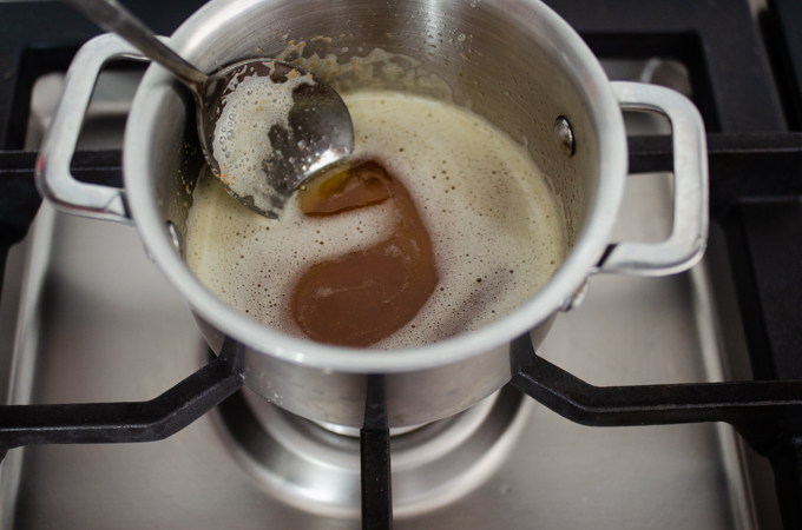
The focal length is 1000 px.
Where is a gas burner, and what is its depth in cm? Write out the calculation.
Location: (335, 455)
Opposite edges: (236, 455), (510, 450)
Size in pixels = √((510 - 236)² + (455 - 450)²) = 274 px
Actual size ≈ 10.7 cm
Depth = focal length · actual size / size in pixels = 1000 · 10.7 / 274 = 39.1 cm
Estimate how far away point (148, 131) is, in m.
0.33
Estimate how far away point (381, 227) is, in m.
0.42
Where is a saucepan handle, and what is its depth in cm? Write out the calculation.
Location: (684, 187)
Opposite edges: (665, 275), (672, 91)
Size in pixels = √((672 - 665)² + (275 - 91)²) = 184 px
Actual size ≈ 5.9 cm
Depth = focal length · actual size / size in pixels = 1000 · 5.9 / 184 = 32.1 cm
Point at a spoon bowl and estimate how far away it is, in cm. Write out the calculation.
Location: (287, 137)
Opposite edges: (198, 124), (353, 139)
Size in pixels = √((353 - 198)² + (139 - 124)²) = 156 px
Actual size ≈ 6.4 cm
Depth = focal length · actual size / size in pixels = 1000 · 6.4 / 156 = 41.0 cm
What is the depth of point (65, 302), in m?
0.42
